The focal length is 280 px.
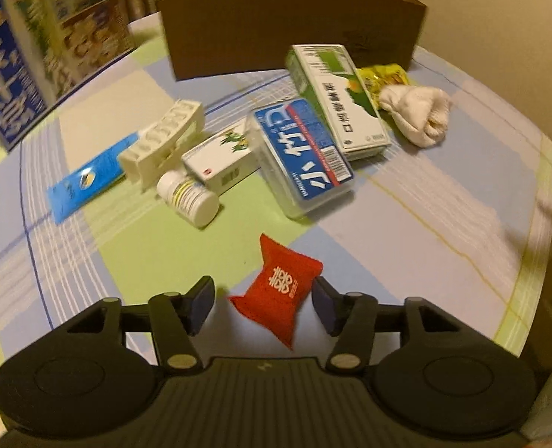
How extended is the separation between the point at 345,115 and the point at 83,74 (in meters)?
0.394

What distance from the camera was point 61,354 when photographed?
50 mm

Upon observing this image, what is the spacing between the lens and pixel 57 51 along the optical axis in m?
0.242

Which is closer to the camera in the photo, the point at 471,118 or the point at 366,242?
the point at 366,242

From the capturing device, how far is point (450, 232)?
210mm

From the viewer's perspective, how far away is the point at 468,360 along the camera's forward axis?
0.173 feet

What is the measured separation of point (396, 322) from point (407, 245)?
0.129 meters

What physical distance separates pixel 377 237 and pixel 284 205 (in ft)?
0.255

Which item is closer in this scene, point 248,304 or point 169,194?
point 248,304

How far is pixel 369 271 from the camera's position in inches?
7.69

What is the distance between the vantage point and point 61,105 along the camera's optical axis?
0.298 m

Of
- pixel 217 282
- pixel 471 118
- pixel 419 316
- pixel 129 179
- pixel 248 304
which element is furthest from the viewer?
pixel 471 118

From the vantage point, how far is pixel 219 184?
21.6cm

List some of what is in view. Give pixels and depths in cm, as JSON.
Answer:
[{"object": "cream tray", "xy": [163, 142], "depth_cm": 20.2}, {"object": "red packet", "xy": [281, 291], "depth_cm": 15.9}, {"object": "blue sachet", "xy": [88, 175], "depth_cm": 22.6}, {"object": "small white carton", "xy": [221, 157], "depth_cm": 21.4}, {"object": "white bottle", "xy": [189, 198], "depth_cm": 19.5}, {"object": "blue label", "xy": [303, 153], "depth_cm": 19.2}]

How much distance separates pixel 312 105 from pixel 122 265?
20.7 cm

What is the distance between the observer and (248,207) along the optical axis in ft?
0.727

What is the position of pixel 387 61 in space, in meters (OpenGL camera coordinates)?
(0.165, 0.233, -0.331)

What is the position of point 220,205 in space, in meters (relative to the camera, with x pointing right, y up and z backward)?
(-0.045, 0.015, -0.222)
